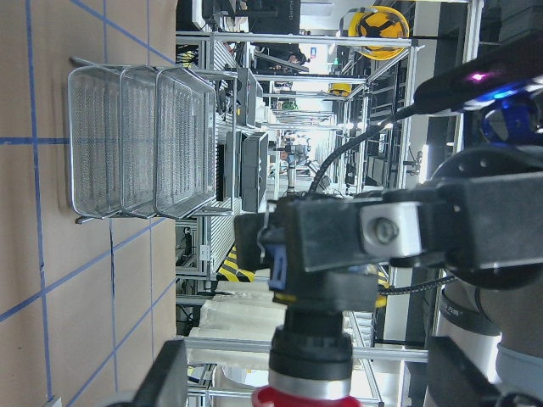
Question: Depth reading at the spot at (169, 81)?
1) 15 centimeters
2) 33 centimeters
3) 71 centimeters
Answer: 3

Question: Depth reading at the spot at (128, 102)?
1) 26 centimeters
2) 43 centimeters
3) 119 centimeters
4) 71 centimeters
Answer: 4

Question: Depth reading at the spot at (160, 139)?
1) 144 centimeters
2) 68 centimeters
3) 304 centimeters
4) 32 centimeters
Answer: 2

